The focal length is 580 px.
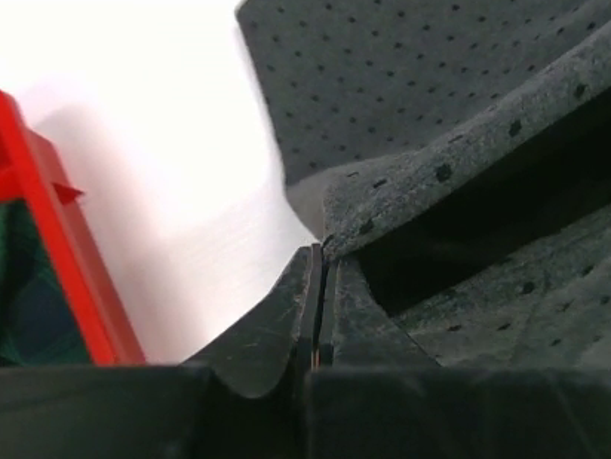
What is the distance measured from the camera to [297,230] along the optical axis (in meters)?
0.419

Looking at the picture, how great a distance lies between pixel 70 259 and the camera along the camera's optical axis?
1.214ft

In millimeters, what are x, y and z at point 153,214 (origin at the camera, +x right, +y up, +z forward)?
(-113, 12, 443)

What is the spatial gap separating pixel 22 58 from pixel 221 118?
18.5 centimetres

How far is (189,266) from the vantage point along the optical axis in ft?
1.416

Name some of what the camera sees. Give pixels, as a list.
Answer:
- cloth (540, 189)

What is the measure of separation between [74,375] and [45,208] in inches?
14.90

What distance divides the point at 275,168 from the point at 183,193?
0.072 m

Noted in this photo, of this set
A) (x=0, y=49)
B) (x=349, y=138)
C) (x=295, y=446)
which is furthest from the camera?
(x=0, y=49)

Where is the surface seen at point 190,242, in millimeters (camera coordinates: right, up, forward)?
(-83, -9, 434)

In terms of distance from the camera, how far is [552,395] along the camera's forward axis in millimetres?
33

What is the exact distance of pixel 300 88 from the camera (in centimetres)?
42.8

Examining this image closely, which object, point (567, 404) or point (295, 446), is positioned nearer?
point (567, 404)

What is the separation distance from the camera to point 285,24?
0.444 m

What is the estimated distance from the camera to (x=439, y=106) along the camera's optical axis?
0.393 metres

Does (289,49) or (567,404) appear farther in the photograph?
(289,49)

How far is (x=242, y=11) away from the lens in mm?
453

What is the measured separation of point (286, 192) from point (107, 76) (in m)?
0.180
